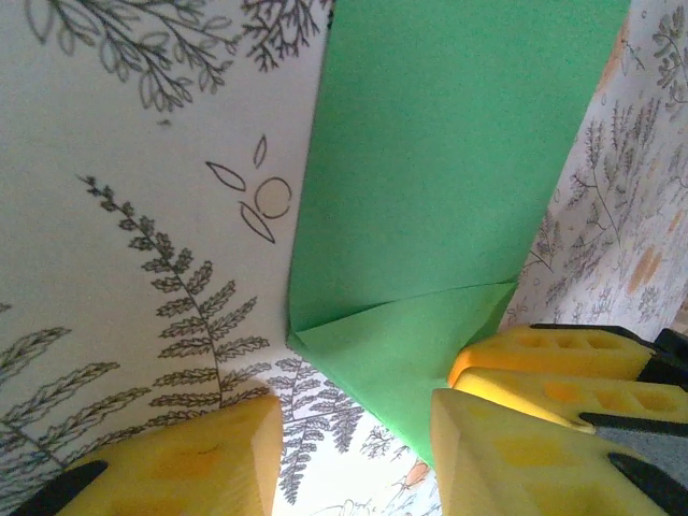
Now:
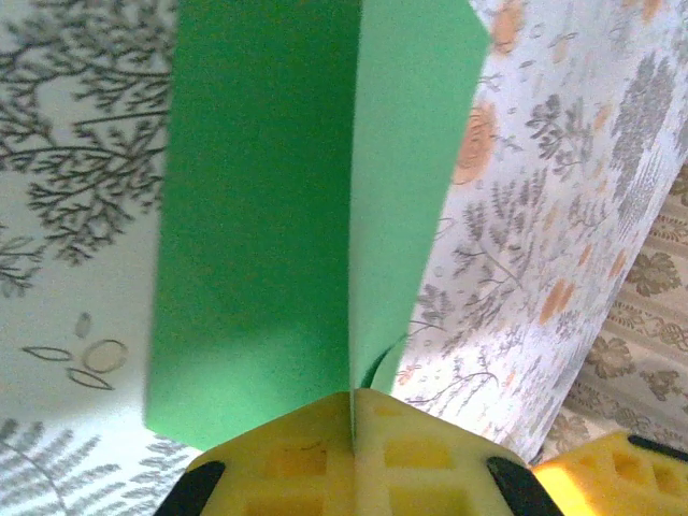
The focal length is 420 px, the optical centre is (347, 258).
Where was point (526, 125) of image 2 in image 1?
[652, 37]
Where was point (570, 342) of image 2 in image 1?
[648, 325]
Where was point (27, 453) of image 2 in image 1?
[195, 296]
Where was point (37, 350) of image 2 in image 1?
[218, 169]
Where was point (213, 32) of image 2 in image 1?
out of view
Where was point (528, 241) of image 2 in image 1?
[632, 186]
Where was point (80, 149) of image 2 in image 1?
out of view
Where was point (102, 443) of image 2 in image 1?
[258, 308]
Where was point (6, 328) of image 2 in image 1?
[196, 130]
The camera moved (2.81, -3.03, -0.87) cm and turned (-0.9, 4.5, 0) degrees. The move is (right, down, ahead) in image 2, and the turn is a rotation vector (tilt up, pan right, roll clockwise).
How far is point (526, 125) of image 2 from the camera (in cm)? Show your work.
Same point in image 1: (652, 37)
Lens distortion: small
Without the rotation = (652, 37) rotated by (0.9, -4.5, 0) degrees = (606, 40)
Disparity in y = 40 − 125 = -85 px
Pixels from centre = 40 − 258 = -218 px
Depth = (focal length × move down − pixels from centre × move ahead) ÷ disparity = (420 × (-3.03) − (-218) × (-0.87)) ÷ (-85) = (-1272.6 − 189.66) ÷ (-85) = -1462.26 ÷ (-85) = 17.2 cm
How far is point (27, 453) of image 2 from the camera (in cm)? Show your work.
Same point in image 1: (195, 296)
Lens distortion: small
Without the rotation = (195, 296) rotated by (0.9, -4.5, 0) degrees = (157, 290)
Disparity in y = 290 − 453 = -163 px
Pixels from centre = 290 − 258 = 32 px
Depth = (focal length × move down − pixels from centre × move ahead) ÷ disparity = (420 × (-3.03) − 32 × (-0.87)) ÷ (-163) = (-1272.6 − (-27.84)) ÷ (-163) = -1244.76 ÷ (-163) = 7.6 cm
